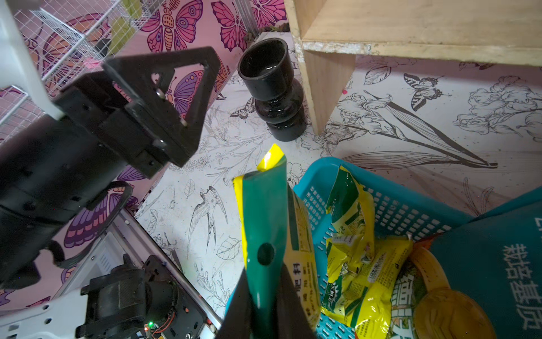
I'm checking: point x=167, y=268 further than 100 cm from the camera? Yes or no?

No

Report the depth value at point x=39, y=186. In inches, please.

Roughly 4 in

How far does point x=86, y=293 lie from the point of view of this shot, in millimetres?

Roughly 256 mm

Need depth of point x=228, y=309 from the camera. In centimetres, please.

Roughly 7 cm

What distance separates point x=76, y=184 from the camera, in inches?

Roughly 5 in

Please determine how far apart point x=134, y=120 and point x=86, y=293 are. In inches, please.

Roughly 11 in

